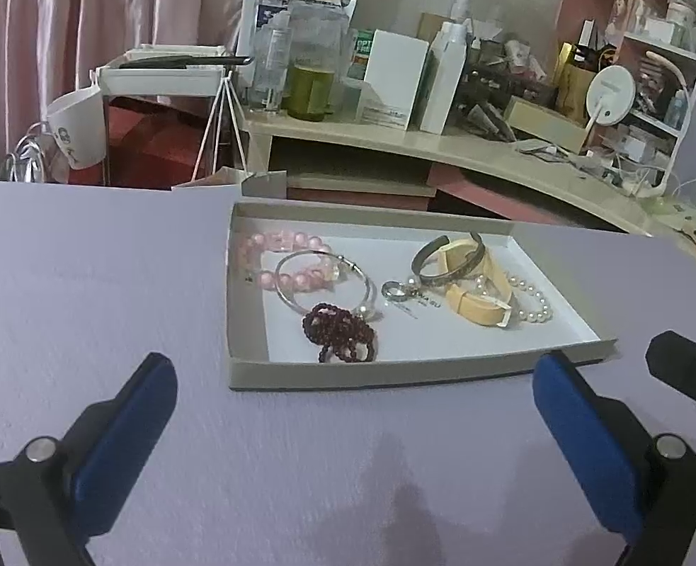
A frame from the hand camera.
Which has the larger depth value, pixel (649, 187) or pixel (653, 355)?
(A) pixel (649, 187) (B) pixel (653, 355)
(A)
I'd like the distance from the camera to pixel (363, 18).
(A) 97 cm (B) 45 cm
(A)
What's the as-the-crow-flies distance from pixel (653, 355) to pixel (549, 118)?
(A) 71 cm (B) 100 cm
(B)
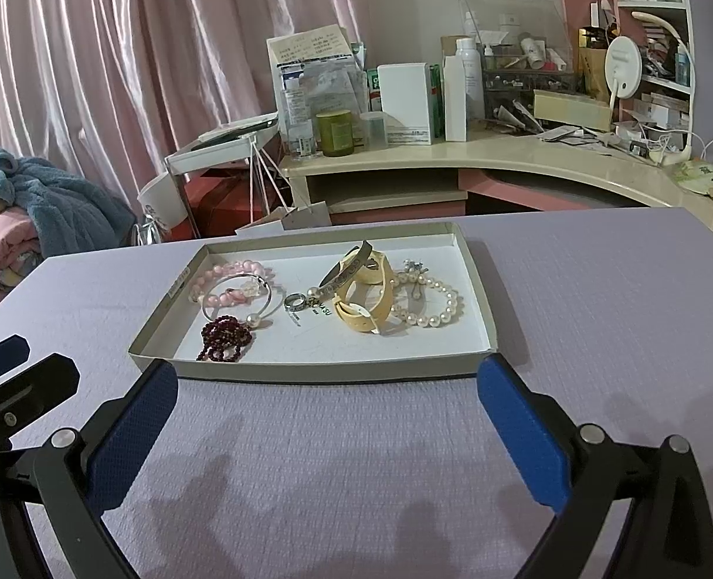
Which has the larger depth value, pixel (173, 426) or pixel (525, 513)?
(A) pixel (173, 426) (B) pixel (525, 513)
(A)
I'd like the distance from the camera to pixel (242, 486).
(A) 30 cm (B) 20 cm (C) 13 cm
(B)
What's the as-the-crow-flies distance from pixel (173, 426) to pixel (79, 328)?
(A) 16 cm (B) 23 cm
(B)
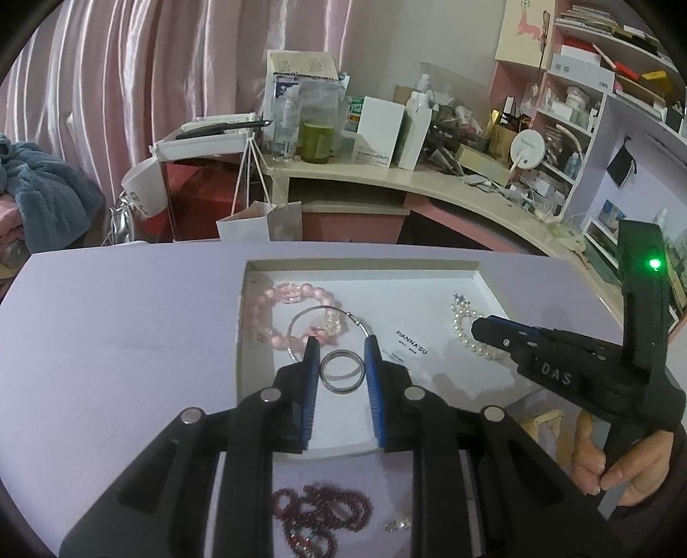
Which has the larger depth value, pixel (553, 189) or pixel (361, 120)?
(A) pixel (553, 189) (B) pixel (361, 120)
(A)
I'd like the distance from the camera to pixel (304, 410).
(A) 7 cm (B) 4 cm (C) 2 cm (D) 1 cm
(A)
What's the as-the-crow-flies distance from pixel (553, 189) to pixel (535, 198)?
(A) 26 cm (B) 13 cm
(B)
